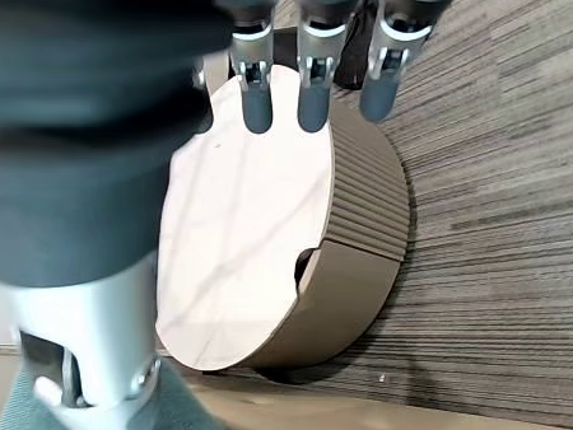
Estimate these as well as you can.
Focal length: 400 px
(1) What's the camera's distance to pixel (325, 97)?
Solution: 17.7cm
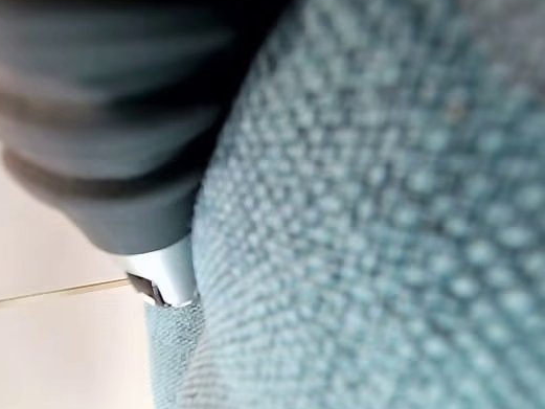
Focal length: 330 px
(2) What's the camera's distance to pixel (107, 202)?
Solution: 8.4cm
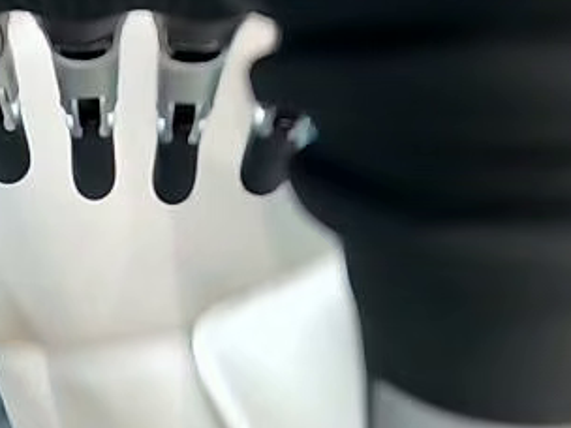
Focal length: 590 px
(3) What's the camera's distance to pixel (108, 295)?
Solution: 36.6cm
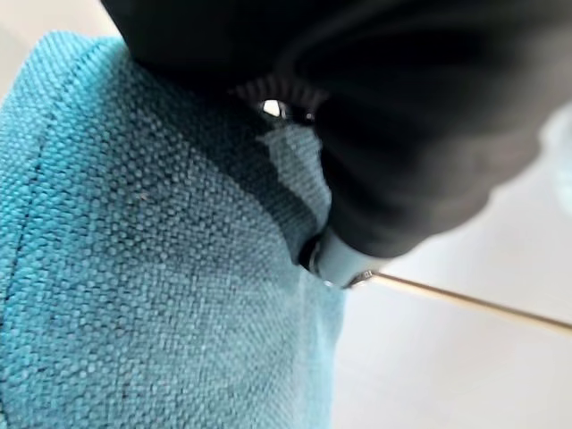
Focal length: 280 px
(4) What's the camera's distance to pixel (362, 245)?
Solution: 8.7cm
